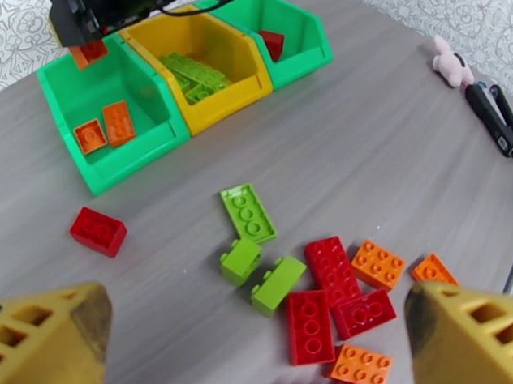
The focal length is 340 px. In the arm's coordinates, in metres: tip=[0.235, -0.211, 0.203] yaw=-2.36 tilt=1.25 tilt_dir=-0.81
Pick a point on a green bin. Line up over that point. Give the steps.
Green bin: pixel (98, 178)
Spot straight below the gripper: (239, 369)
Offset right in the image ≈ -0.139 m
Offset up in the image ≈ 0.159 m
Image right, in the arm's axes = (cos(yaw), sin(yaw)) = (cos(-2.36), sin(-2.36)) = (-0.710, -0.704)
Image up, in the arm's axes = (-sin(yaw), cos(yaw)) = (0.704, -0.710)
Move = offset right × image right + offset up × image up = -0.139 × (-0.710, -0.704) + 0.159 × (0.704, -0.710) = (0.211, -0.015) m
New position = tip + move = (0.235, -0.211) + (0.211, -0.015) = (0.446, -0.226) m
Distance to move = √(0.211² + (-0.015)²) = 0.212 m
Lined up already (within 0.02 m)? 0.212 ≥ 0.02, so no
